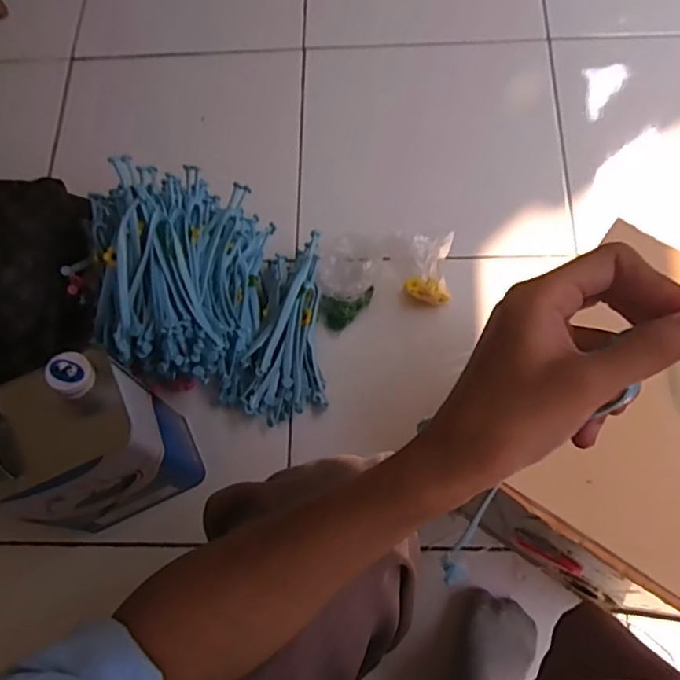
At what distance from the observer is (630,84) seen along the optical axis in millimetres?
900

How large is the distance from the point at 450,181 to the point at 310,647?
0.741 metres

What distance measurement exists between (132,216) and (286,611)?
51.1cm

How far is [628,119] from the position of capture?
880 mm

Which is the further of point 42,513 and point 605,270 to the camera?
point 42,513

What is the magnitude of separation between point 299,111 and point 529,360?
806mm

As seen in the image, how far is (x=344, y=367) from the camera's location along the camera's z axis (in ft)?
2.556

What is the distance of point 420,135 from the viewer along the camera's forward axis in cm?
91.7

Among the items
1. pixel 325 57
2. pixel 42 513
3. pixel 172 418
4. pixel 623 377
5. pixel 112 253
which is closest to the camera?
pixel 623 377

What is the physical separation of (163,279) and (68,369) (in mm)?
188

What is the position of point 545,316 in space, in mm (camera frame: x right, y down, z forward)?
(78, -8, 221)

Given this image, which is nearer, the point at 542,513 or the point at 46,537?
the point at 542,513

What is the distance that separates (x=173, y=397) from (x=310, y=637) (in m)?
0.505

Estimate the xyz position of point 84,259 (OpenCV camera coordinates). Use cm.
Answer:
(-32.8, -10.2, 74.6)

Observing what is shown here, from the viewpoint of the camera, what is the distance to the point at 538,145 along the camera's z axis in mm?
888

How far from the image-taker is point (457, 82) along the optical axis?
945 millimetres

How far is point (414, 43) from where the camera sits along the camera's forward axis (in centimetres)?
97.7

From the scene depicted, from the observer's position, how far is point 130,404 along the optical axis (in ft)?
1.726

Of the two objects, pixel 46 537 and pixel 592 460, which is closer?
pixel 592 460

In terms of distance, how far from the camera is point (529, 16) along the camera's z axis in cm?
96.3

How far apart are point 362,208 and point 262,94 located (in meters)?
0.257

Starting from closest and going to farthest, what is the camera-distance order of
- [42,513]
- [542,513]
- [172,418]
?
[542,513], [42,513], [172,418]

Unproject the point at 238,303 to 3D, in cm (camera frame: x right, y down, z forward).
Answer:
(-12.9, -4.4, 73.1)
